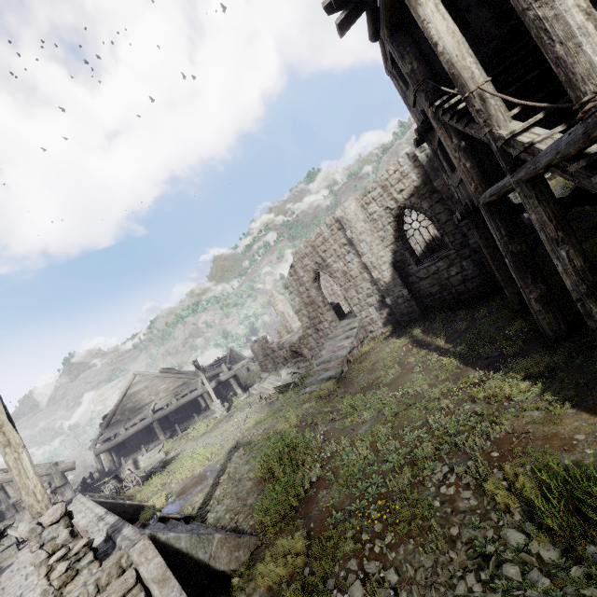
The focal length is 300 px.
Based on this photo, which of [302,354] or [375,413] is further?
[302,354]

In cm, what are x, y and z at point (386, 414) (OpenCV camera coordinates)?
(238, 314, 807)

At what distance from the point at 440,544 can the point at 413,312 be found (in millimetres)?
12827

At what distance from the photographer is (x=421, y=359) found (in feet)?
39.1

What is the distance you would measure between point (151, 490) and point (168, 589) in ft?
36.1

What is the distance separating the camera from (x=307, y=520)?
5.81 metres

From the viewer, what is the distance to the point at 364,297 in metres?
17.7

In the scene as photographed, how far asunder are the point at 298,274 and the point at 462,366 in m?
12.8

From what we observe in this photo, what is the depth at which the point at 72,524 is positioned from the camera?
4957 millimetres

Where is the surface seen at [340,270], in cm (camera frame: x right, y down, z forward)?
(254, -174, 1823)

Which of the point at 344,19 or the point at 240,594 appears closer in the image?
the point at 240,594

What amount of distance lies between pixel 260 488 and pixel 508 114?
32.8 feet

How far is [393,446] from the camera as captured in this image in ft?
21.2

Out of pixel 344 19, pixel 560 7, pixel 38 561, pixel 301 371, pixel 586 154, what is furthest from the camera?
pixel 301 371

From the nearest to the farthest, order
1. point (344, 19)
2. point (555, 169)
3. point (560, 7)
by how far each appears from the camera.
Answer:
point (560, 7) → point (555, 169) → point (344, 19)

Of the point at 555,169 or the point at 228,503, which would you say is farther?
the point at 228,503

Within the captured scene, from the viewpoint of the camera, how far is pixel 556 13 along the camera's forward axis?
10.00ft

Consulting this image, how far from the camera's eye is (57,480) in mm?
18312

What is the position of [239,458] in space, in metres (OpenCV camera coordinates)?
(-2.27, 6.12, 11.42)

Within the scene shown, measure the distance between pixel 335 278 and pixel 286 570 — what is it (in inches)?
600

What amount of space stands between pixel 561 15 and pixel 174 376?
2896 cm

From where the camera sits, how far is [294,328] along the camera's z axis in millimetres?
28969

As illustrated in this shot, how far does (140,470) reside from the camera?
15.2m
